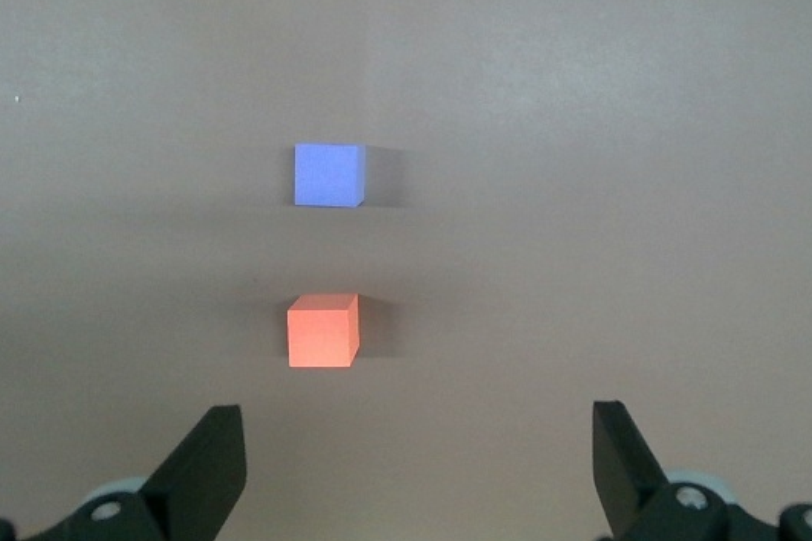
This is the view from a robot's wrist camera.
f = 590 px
If the orange block at (323, 321) had to go to where the blue block at (329, 171) is, what would the move be in the camera's left/right, up/down and forward/back directions? Answer in centimeters. -> right: 1.1, up: 15.0 and back: 2.1
Quick check: is the orange block at (323, 321) narrow enough for fingers that open to 12 centimetres? -> yes
So the gripper opens to 2.8 centimetres. Is the blue block at (329, 171) too wide for it? -> yes
